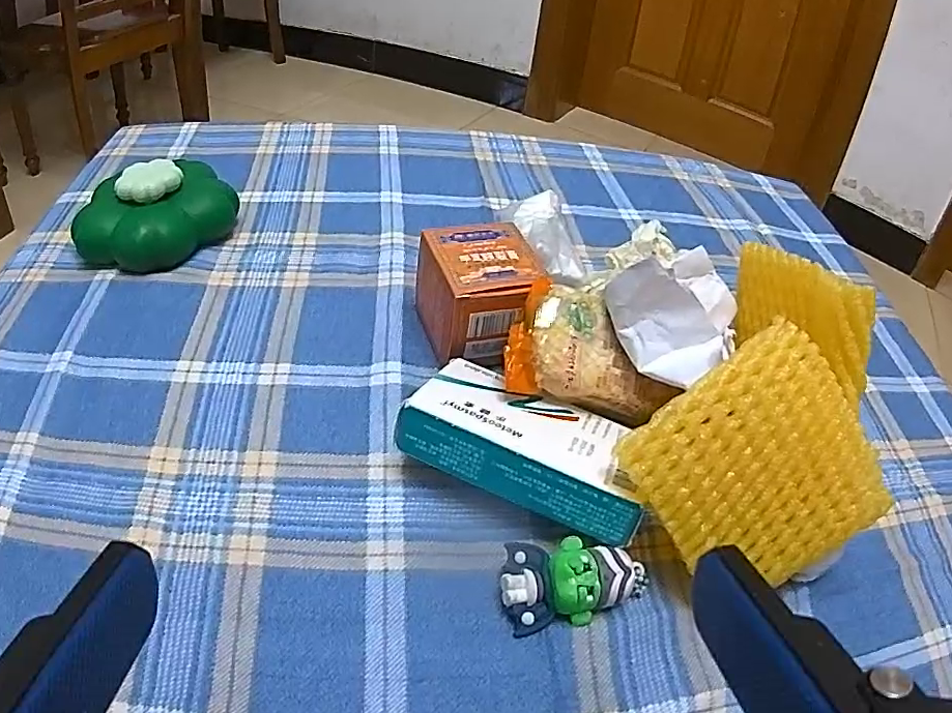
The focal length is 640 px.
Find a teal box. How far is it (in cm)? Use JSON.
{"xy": [520, 452], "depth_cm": 20.7}
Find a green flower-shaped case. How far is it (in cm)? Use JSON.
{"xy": [154, 214], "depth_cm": 30.6}
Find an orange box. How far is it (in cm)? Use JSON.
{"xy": [479, 287], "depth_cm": 24.8}
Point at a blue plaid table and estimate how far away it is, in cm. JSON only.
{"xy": [271, 406], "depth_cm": 25.5}
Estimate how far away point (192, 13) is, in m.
1.367
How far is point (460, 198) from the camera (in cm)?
38.5
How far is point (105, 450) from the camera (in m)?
0.230
